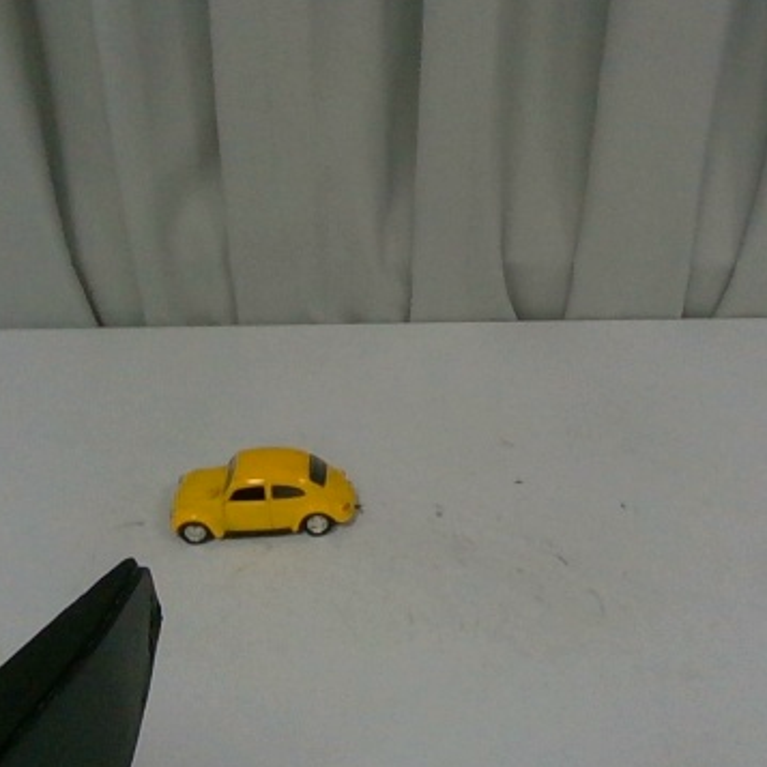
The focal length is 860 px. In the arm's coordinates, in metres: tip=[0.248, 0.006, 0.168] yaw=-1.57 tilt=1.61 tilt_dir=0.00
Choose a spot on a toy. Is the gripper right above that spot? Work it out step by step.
Toy: pixel (271, 490)
Spot straight below the gripper: below the image
Error right in the image ≈ -0.080 m
Error up in the image ≈ 0.315 m
Image right, in the arm's axes = (cos(yaw), sin(yaw)) = (cos(-1.57), sin(-1.57)) = (0.001, -1.000)
Image up, in the arm's axes = (-sin(yaw), cos(yaw)) = (1.000, 0.001)
Move = error right * image right + error up * image up = -0.080 * (0.001, -1.000) + 0.315 * (1.000, 0.001) = (0.315, 0.080) m
Target = tip + move = (0.248, 0.006) + (0.315, 0.080) = (0.563, 0.086) m
Distance to move = sqrt(0.315^2 + 0.080^2) = 0.325 m
Lined up (within 0.02 m)? 0.325 >= 0.02, so no
